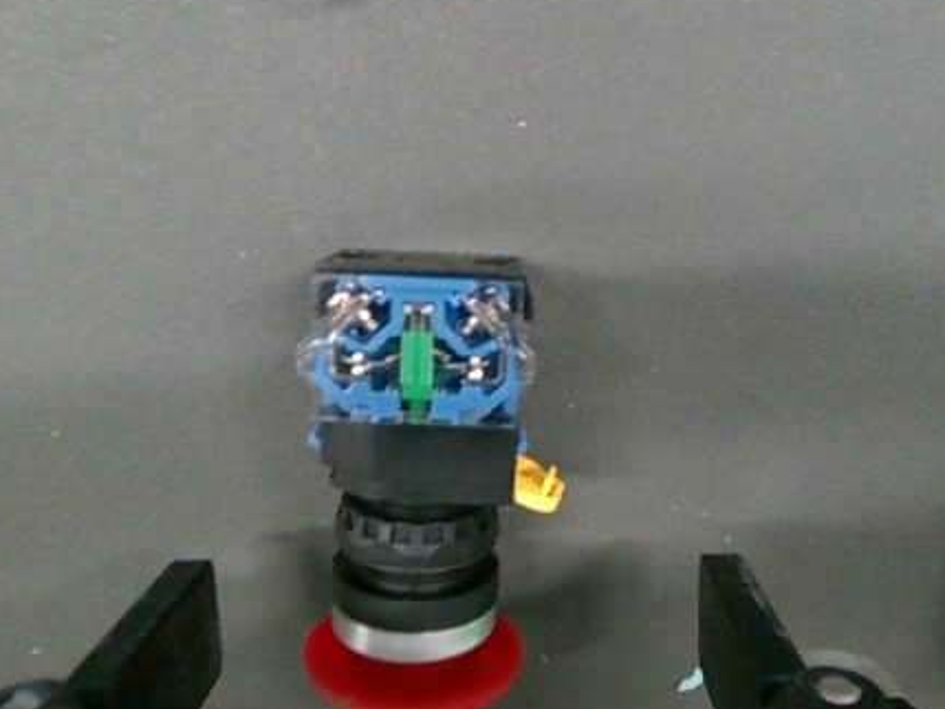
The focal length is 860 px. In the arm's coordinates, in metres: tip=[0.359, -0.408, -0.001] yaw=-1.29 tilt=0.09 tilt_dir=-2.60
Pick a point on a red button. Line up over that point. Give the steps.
Red button: at (417, 439)
Where the gripper would land: (462, 616)
Offset right in the image ~ -0.005 m
Offset up in the image ~ 0.043 m
Image right, in the arm's axes = (cos(yaw), sin(yaw)) = (cos(-1.29), sin(-1.29)) = (0.277, -0.961)
Image up, in the arm's axes = (-sin(yaw), cos(yaw)) = (0.961, 0.277)
Move = offset right * image right + offset up * image up = -0.005 * (0.277, -0.961) + 0.043 * (0.961, 0.277) = (0.040, 0.017) m
Goal = tip + move = (0.359, -0.408) + (0.040, 0.017) = (0.399, -0.391) m
Distance to move = sqrt(0.040**2 + 0.017**2) = 0.043 m
Lined up before moving (within 0.02 m)? 0.043 >= 0.02, so no
